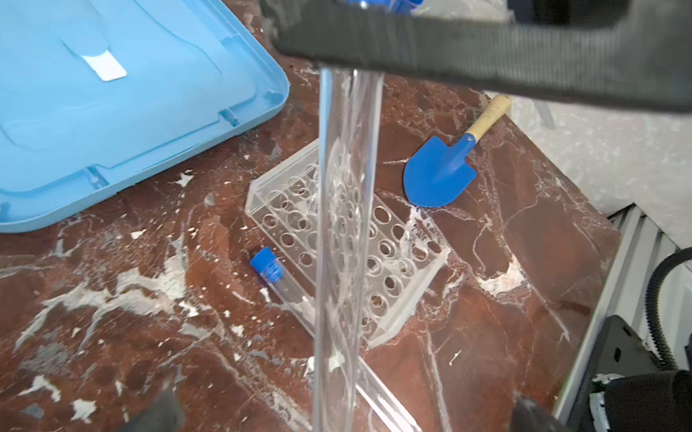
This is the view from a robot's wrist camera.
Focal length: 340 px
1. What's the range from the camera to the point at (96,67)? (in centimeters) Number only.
26.2
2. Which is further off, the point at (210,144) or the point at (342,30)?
point at (210,144)
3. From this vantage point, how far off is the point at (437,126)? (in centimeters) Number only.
40.2
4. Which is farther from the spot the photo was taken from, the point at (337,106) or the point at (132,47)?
point at (132,47)
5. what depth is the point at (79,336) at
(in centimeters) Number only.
18.6
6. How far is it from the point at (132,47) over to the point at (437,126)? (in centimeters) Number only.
30.8
